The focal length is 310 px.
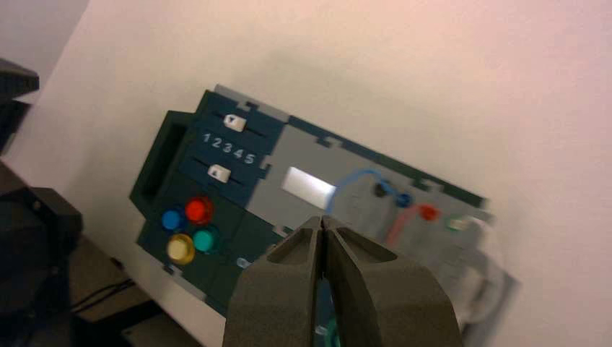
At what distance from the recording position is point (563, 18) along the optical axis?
1.078ft

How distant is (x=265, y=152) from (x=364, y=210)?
0.116 m

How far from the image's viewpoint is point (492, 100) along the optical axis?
0.341 m

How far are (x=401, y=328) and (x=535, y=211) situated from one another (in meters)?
0.333

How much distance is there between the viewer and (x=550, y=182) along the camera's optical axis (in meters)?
0.316

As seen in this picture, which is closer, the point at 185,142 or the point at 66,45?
the point at 185,142

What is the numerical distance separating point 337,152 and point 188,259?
0.197 meters

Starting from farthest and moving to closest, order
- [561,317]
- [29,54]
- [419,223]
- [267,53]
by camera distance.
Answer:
[29,54] > [267,53] > [561,317] > [419,223]

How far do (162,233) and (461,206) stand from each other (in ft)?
1.014

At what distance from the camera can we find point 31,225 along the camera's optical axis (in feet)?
1.103

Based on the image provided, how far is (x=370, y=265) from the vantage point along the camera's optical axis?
0.085m

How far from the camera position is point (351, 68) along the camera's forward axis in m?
0.393

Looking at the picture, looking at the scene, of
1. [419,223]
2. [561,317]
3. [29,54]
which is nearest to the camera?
[419,223]

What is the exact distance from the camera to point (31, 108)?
0.568 metres

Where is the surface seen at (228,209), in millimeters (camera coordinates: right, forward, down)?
(-78, 326, 36)

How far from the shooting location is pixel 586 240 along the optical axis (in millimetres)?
303

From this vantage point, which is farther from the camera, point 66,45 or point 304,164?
point 66,45

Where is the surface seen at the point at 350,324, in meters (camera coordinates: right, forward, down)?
(0.016, 0.099, 0.048)

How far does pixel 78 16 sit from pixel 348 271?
694 millimetres

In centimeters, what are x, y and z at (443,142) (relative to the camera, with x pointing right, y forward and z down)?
(16.3, 35.1, -3.8)

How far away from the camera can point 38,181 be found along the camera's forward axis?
0.541m

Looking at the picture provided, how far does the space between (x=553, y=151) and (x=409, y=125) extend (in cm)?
14.8

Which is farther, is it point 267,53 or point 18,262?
point 267,53
